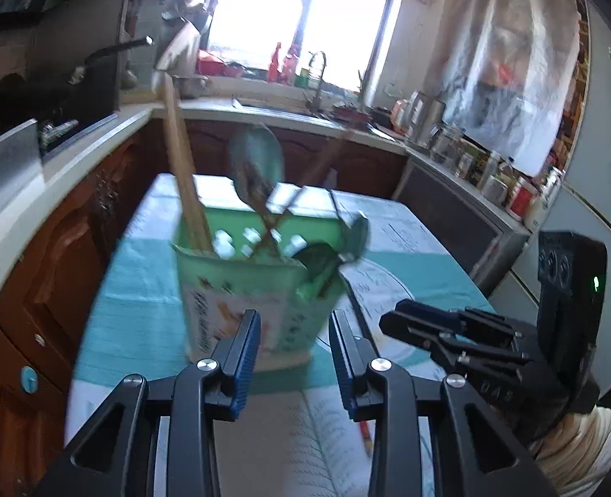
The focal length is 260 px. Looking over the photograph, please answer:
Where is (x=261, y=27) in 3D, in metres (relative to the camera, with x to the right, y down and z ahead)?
(-0.266, -1.443, 1.183)

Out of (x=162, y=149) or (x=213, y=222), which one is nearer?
(x=213, y=222)

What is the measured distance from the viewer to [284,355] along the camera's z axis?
256 mm

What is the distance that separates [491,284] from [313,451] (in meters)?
0.971

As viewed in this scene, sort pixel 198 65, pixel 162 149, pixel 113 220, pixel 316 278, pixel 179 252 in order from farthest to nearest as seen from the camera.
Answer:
1. pixel 198 65
2. pixel 162 149
3. pixel 113 220
4. pixel 316 278
5. pixel 179 252

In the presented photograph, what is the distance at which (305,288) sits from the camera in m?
0.212

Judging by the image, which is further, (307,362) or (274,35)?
(274,35)

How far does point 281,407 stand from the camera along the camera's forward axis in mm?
236

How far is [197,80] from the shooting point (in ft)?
3.335

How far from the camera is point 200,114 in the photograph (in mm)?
844

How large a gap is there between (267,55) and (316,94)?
465mm

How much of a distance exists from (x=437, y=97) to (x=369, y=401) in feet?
6.393

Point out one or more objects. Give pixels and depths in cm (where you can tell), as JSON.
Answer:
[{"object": "pale L-shaped counter", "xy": [74, 152]}, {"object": "table", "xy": [136, 318], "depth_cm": 26.2}, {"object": "plastic-draped shelf", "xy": [514, 69]}, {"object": "bright window", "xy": [302, 23]}, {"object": "sink tap", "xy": [320, 85]}]

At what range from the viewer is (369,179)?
1249 mm

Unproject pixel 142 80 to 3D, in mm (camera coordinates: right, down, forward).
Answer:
(-753, -788, 816)

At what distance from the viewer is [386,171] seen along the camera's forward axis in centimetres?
125.2

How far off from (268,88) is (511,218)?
58.53 inches

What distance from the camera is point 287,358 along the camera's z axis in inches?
10.28
